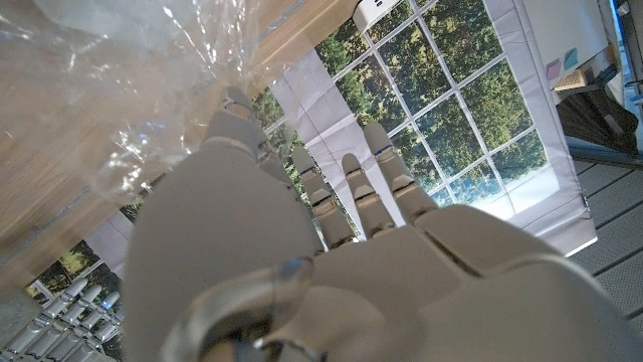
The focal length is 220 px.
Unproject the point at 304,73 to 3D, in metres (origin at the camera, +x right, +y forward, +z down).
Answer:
(-0.031, 0.590, -0.274)

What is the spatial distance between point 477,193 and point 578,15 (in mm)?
1334

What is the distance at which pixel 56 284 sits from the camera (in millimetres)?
724

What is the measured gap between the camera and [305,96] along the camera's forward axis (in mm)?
601

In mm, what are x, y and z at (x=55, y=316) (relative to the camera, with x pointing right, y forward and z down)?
(-374, 320, 170)

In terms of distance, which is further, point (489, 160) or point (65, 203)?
point (489, 160)

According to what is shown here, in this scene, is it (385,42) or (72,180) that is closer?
(72,180)

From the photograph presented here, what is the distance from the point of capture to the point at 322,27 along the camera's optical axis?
47.9 cm

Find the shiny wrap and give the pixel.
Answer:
[111,91]

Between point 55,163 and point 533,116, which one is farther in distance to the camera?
point 533,116

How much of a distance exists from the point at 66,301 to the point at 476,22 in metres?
0.953

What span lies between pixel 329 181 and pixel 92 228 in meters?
0.695

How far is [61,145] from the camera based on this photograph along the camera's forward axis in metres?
0.235

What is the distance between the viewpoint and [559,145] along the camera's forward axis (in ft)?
2.001

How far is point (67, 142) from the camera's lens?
0.778 ft

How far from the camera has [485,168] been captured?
0.632 meters

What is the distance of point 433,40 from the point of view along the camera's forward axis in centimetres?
56.9

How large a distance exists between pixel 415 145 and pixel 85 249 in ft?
3.409
